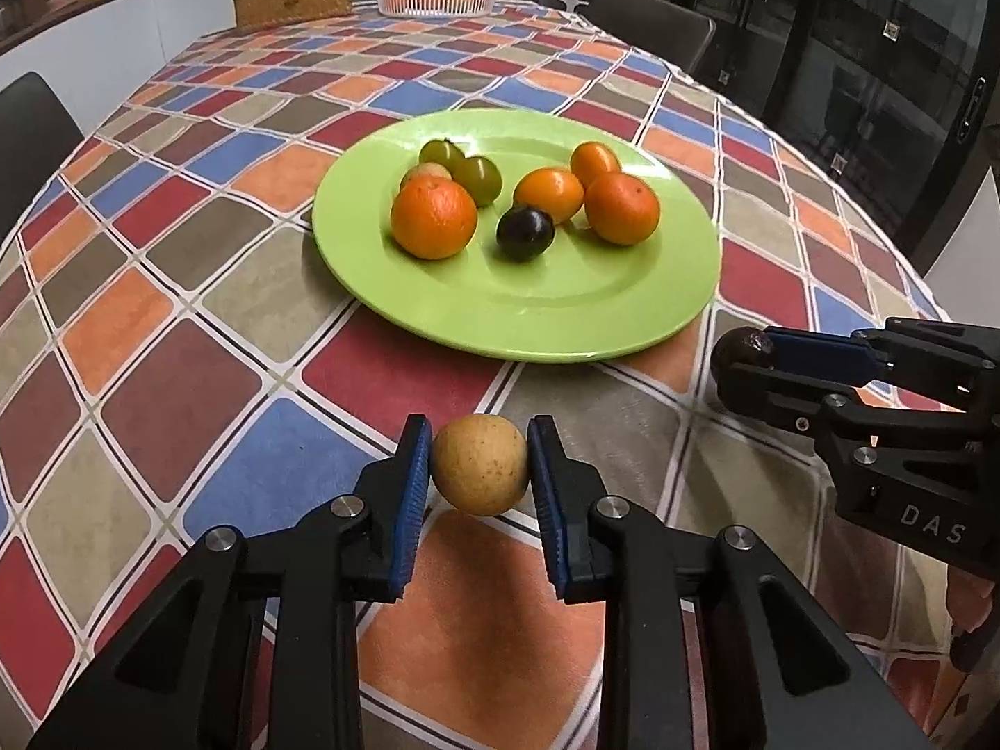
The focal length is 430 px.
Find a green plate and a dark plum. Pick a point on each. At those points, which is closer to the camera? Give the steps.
Green plate: at (554, 325), depth: about 16.6 cm
Dark plum: at (523, 233), depth: about 19.2 cm
Comparison: 16.6 < 19.2
Answer: green plate
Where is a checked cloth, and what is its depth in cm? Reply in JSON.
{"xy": [205, 389], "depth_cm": 15.1}
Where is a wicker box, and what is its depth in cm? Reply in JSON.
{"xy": [292, 2], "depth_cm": 63.3}
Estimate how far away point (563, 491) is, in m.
0.085
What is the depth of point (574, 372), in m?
0.170
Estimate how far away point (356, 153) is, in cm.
23.7
